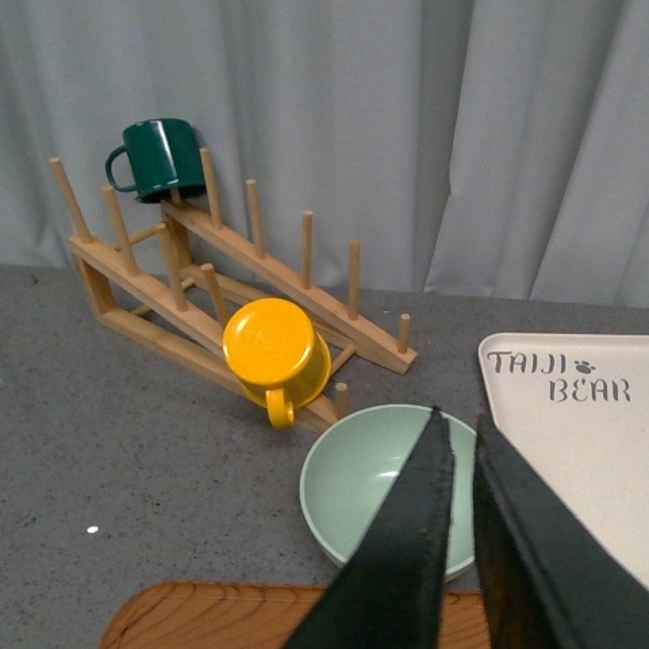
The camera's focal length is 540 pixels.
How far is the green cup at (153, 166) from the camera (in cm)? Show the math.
Real span ≈ 7.9 cm
Edges: (146, 120), (159, 201)
Span in the image = √((159 − 146)² + (201 − 120)²) = 82 px
Distance from the camera = focal length × real span / span in the image = 540 × 7.9 / 82 = 52.0 cm
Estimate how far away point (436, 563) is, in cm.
6.6
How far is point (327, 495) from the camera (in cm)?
37.1
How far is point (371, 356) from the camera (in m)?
0.529
